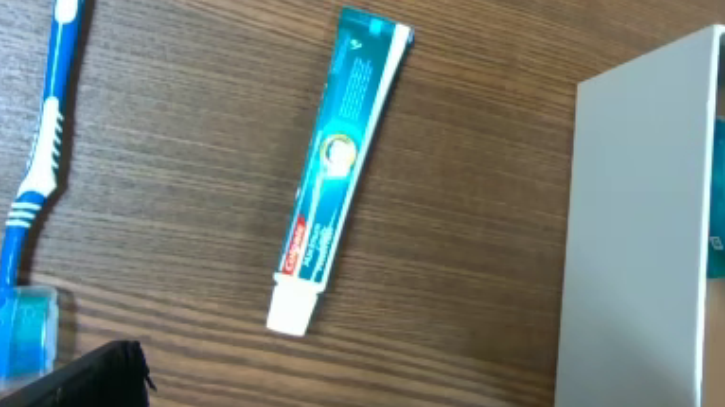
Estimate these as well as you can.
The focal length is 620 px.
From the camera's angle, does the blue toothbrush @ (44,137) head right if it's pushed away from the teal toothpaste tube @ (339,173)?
no
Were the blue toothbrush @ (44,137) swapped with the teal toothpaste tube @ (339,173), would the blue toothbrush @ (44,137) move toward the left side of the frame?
no
